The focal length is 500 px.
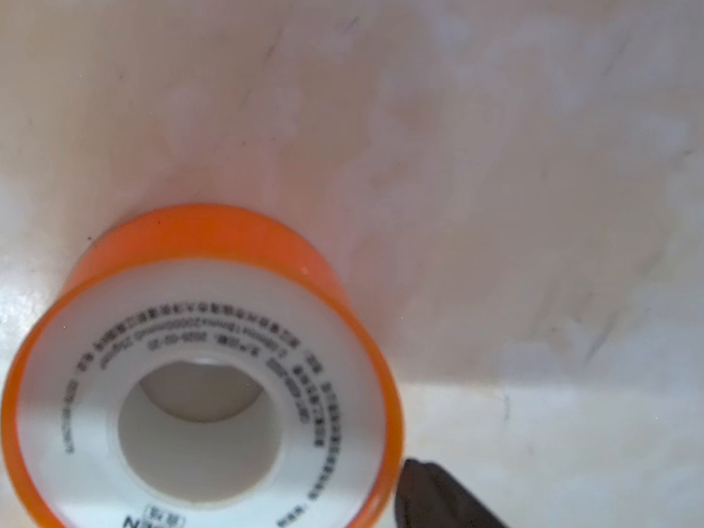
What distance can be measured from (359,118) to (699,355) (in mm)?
94

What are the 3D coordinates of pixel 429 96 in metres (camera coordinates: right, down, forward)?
(0.014, -0.031, 0.104)

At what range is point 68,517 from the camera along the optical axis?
9.4 centimetres

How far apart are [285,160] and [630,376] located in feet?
0.306

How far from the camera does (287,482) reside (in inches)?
4.06

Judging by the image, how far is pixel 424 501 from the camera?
0.338ft

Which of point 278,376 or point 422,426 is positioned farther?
point 422,426

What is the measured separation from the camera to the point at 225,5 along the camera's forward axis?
8.7cm

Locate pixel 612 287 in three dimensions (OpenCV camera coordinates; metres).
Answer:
(0.053, 0.004, 0.131)

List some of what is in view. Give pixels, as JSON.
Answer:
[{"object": "orange-rimmed spool", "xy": [199, 405]}]

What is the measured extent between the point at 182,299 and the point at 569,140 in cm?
8.2

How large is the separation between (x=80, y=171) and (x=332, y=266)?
0.186ft

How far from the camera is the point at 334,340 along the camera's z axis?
0.306 feet

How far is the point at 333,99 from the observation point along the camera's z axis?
99 mm

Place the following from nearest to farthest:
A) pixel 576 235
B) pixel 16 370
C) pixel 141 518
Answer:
pixel 16 370, pixel 141 518, pixel 576 235

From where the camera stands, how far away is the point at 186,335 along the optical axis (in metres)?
0.086

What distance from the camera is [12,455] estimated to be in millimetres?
86

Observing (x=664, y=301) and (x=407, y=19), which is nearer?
(x=407, y=19)
